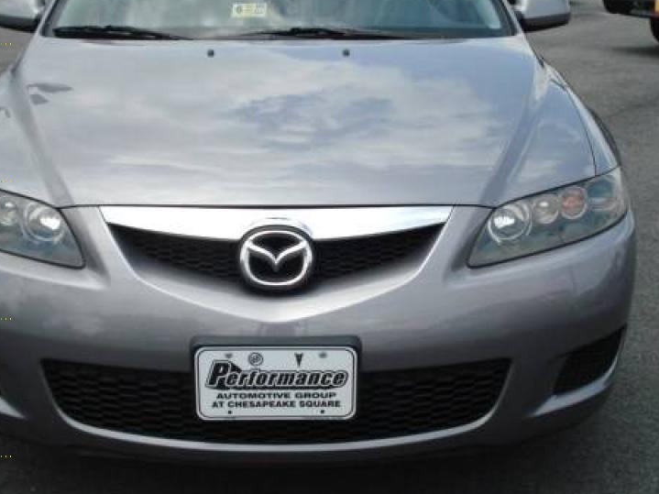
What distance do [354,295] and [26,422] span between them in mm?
795

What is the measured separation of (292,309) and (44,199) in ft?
2.11

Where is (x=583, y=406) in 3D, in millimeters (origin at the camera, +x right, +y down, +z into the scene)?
(587, 368, 2770)

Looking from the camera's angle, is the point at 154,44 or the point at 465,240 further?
the point at 154,44

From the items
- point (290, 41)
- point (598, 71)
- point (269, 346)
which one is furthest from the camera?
point (598, 71)

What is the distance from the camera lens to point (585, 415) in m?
2.80

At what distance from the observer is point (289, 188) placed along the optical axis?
102 inches

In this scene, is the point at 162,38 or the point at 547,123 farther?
the point at 162,38

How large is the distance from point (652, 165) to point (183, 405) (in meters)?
5.16

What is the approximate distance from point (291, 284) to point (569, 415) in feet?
2.45

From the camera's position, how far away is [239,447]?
8.31ft

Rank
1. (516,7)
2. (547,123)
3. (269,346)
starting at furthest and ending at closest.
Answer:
(516,7) > (547,123) > (269,346)

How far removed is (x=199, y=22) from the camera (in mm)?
3749

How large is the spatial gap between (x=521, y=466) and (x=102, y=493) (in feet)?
3.47

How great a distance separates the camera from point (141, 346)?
246 cm

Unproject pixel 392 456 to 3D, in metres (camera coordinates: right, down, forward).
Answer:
(0.14, 0.45, 2.58)

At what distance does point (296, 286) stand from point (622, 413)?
1.34m

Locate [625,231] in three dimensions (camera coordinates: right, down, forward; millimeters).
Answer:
(709, -38, 2860)

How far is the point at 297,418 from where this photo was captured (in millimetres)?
2503

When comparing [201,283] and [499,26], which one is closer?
[201,283]

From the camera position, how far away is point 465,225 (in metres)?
2.60

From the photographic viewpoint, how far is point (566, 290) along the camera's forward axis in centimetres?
263

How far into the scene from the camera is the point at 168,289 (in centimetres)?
248
